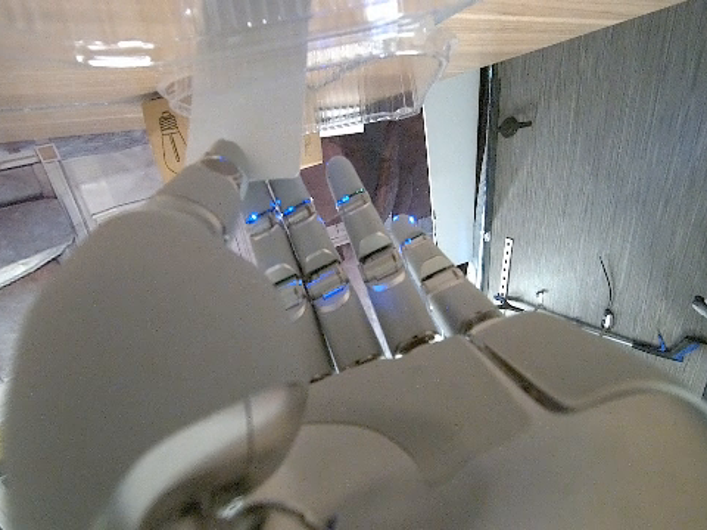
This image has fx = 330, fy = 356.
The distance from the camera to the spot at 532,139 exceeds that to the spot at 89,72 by 1.4 m.
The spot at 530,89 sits 1.6 m from the camera.
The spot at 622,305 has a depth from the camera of 1.5 m.
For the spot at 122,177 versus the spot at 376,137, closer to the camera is the spot at 122,177.
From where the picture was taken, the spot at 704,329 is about 1.3 m away.
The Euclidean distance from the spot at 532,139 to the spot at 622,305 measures 0.8 m.
